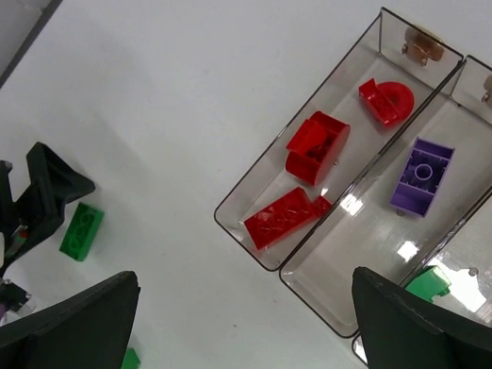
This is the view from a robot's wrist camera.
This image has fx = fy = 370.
With the camera held level facing north, which way from centre lies the green lego at x=87, y=219, east or west? West
If a point cloud filter discards everything nearer than a cutoff distance, which of the green brick at x=432, y=283 or the green lego at x=87, y=219 could survive while the other is cut? The green lego
In pixel coordinates where y counts downward from the top row, which of the green lego at x=87, y=219 or the green brick at x=432, y=283 has the smaller y value? The green lego
If this photo were mirrored left-to-right, would the green brick at x=432, y=283 then appear to the right of the green lego at x=87, y=219? No
Someone ordered these by distance from the lens, farthest first: the green lego at x=87, y=219, then the green brick at x=432, y=283. Is that correct or wrong? Correct
